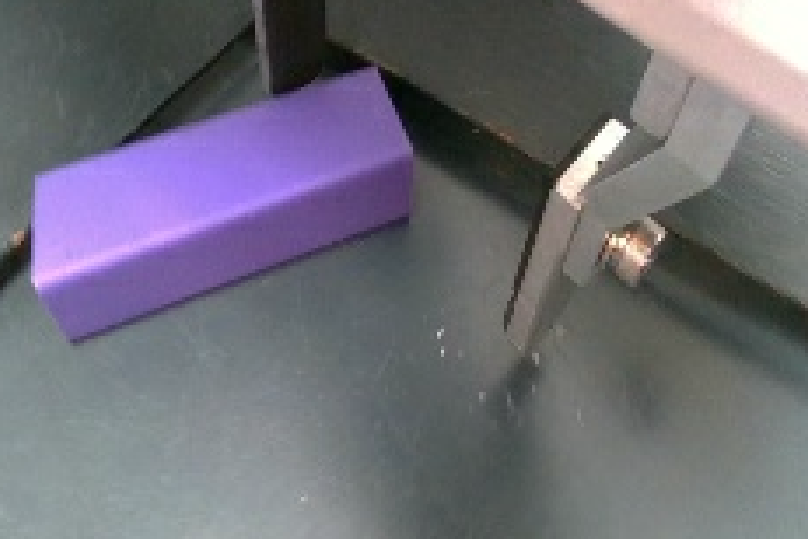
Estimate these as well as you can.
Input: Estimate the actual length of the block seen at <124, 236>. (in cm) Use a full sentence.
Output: The actual length of the block seen at <124, 236> is close to 10cm.
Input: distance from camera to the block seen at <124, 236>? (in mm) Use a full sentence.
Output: From the lens, the block seen at <124, 236> is about 139mm away.
